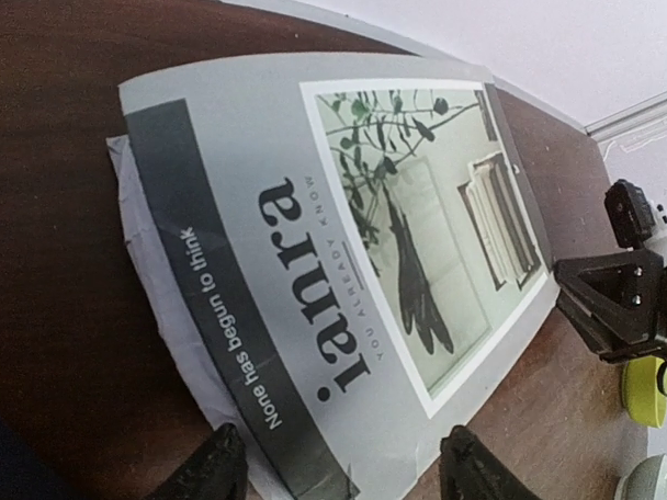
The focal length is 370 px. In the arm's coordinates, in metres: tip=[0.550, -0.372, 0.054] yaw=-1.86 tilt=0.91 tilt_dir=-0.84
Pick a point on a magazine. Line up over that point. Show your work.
Magazine: pixel (336, 238)
Where the gripper would land: (319, 438)
Error right in the image ≈ 0.004 m
Error up in the image ≈ 0.065 m
Image right, in the arm's axes = (cos(yaw), sin(yaw)) = (cos(-1.86), sin(-1.86)) = (-0.285, -0.958)
Image up, in the arm's axes = (-sin(yaw), cos(yaw)) = (0.958, -0.285)
Move = error right × image right + error up × image up = 0.004 × (-0.285, -0.958) + 0.065 × (0.958, -0.285) = (0.061, -0.022) m
New position = tip + move = (0.550, -0.372) + (0.061, -0.022) = (0.611, -0.394) m
Distance to move = √(0.061² + (-0.022)²) = 0.065 m
Lined up to begin with (within 0.02 m)? 0.065 ≥ 0.02, so no
